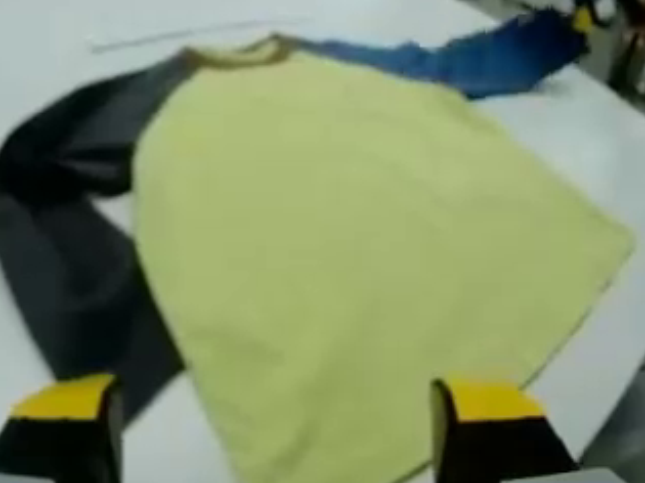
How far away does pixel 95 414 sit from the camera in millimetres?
84

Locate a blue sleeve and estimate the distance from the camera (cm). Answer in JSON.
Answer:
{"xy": [461, 54], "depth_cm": 48.9}

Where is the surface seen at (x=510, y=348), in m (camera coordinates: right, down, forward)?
(0.113, 0.065, 0.238)

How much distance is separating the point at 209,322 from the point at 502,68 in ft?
1.567

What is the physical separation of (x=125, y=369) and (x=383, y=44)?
0.498m

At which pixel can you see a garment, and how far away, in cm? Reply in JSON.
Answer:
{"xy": [359, 232], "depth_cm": 28.2}

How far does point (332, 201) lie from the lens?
0.296 metres

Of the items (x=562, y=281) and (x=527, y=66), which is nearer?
(x=562, y=281)

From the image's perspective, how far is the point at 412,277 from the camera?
263 mm

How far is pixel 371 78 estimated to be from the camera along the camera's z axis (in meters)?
0.432

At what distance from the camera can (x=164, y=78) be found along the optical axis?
1.229ft

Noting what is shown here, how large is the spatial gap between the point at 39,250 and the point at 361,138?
25.8 centimetres

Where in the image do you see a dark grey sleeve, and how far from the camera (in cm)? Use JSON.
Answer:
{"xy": [62, 242], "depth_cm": 22.6}

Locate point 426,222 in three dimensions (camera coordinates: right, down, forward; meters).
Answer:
(0.073, -0.013, 0.299)

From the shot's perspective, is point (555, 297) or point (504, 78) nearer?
point (555, 297)

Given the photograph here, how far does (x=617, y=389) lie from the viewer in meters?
0.226

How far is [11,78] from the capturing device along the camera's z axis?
36.0 centimetres

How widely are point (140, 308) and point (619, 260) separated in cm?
36.2

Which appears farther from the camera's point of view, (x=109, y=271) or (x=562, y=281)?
(x=562, y=281)

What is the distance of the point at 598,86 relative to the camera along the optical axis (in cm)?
60.6
